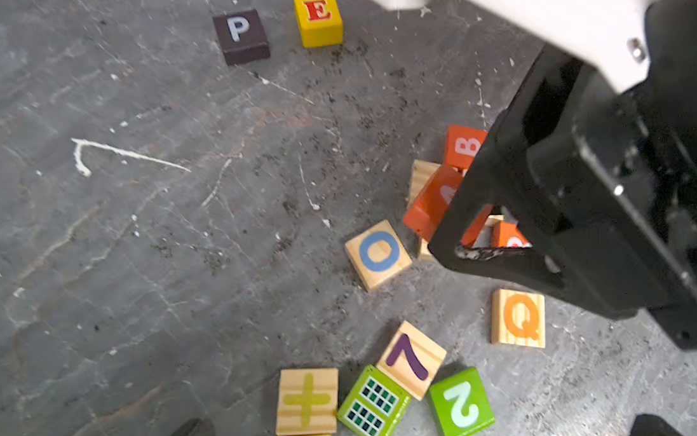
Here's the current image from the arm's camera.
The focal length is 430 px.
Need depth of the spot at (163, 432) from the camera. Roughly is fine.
That's 24 centimetres.
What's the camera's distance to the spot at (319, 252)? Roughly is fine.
Roughly 27 centimetres from the viewpoint.
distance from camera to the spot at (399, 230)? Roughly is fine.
27 centimetres or so.
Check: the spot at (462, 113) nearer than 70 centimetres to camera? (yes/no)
Yes
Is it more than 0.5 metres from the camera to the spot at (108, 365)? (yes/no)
No
